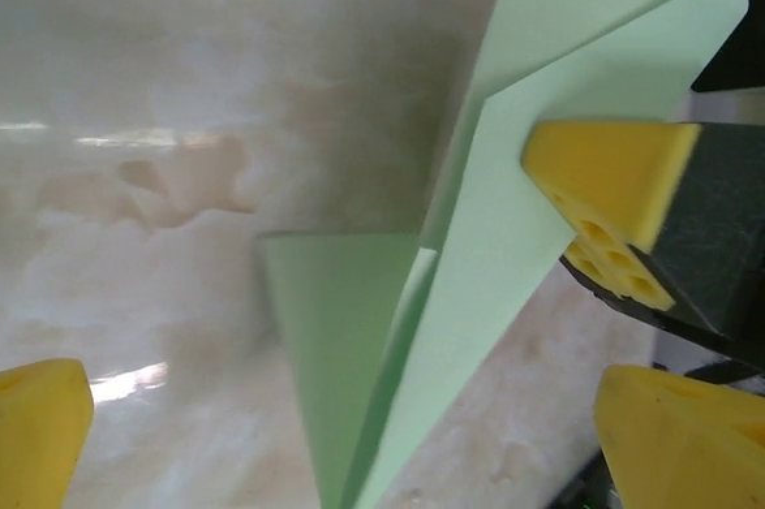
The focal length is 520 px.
Depth-wise, along the approach, the pale mint-green paper seen at (606, 20) lies in front of the fingers by eight centimetres.
The lateral shift required before the jaws line up with the pale mint-green paper seen at (606, 20) is seven centimetres to the right.
Relative to where the jaws point in the wrist view, the pale mint-green paper seen at (606, 20) is six centimetres up.
